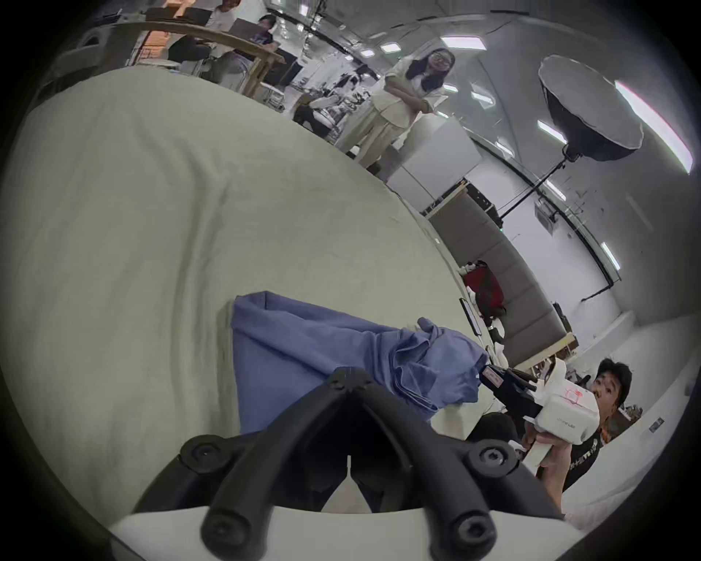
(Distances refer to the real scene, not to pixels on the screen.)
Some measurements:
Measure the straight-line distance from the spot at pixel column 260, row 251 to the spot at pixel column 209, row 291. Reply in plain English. I get 8.0 centimeters.
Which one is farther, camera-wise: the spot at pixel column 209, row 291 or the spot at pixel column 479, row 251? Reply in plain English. Probably the spot at pixel column 479, row 251.
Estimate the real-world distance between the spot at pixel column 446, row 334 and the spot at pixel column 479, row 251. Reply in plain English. That's roughly 102.1 centimeters.
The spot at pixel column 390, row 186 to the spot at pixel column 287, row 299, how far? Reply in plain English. Close to 343.6 centimeters.
